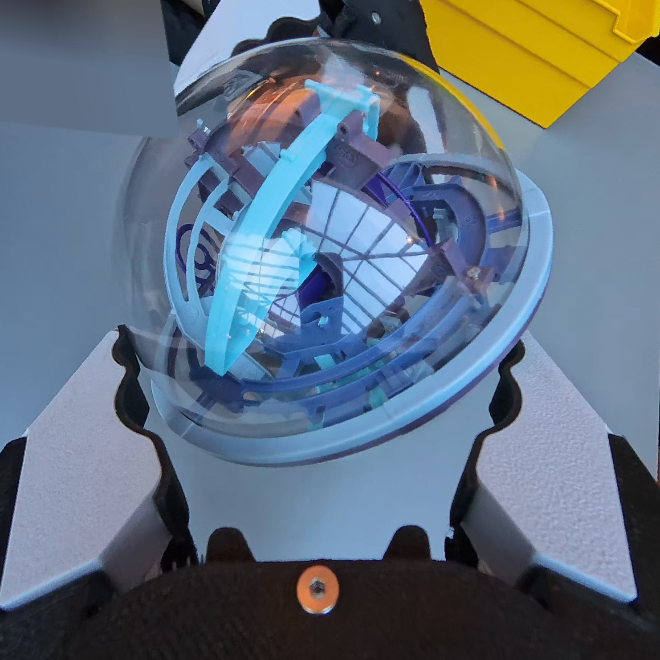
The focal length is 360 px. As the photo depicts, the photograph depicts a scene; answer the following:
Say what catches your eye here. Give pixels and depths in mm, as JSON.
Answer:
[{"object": "yellow bin", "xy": [545, 4], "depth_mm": 307}]

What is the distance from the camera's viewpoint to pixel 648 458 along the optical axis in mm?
280

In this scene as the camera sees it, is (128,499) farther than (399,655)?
Yes

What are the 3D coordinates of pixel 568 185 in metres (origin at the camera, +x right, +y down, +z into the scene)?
(0.239, -0.144, 0.371)

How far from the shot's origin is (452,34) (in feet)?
1.15

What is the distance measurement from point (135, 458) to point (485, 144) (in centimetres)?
12.6

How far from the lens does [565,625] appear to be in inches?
1.92

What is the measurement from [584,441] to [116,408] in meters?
0.11

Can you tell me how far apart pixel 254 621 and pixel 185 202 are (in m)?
0.11

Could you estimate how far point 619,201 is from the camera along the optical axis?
1.256 feet

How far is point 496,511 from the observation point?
64 mm

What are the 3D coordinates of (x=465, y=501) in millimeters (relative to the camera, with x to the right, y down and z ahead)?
(28, 36, 73)

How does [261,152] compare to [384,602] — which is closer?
[384,602]

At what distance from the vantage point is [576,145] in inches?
15.66

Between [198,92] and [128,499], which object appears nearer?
[128,499]

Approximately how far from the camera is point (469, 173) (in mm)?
109

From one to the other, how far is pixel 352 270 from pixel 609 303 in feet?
1.09

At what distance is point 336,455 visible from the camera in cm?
9.5
